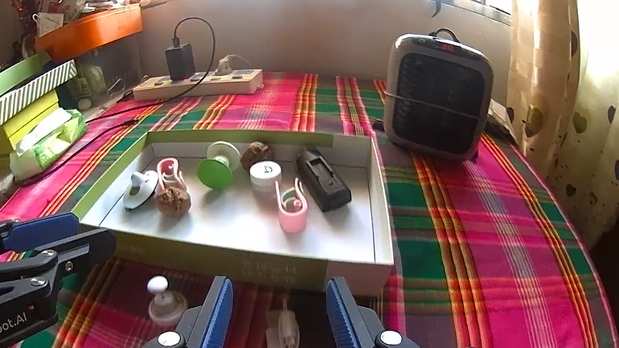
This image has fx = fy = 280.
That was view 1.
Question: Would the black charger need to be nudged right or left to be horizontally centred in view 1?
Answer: right

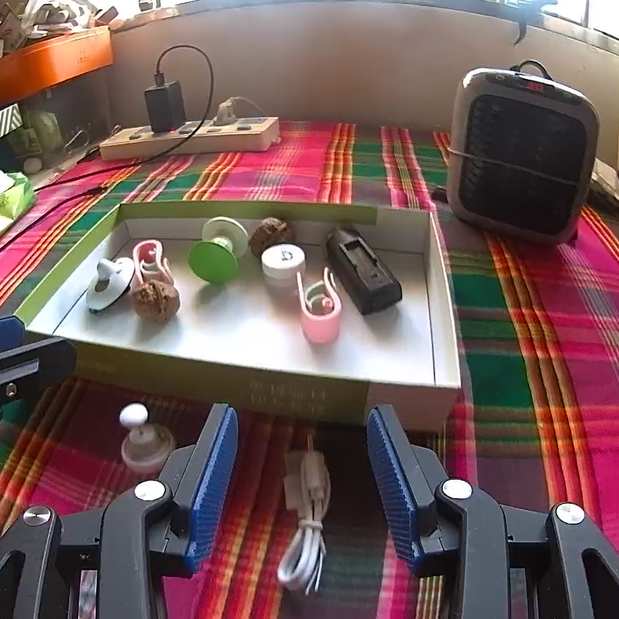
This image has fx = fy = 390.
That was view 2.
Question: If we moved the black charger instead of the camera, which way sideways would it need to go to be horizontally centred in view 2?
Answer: right

